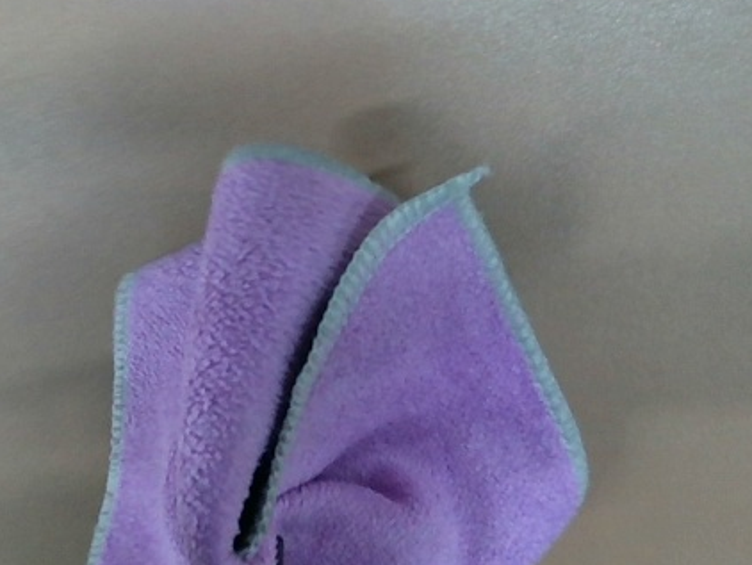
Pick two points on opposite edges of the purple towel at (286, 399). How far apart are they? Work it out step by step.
Physical size ≈ 12.0 cm
Opposite edges: (115, 381), (576, 432)
Apparent size = √((576 − 115)² + (432 − 381)²) = 464 px
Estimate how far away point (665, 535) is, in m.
0.222
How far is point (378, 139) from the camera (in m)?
0.190
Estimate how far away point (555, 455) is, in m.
0.176
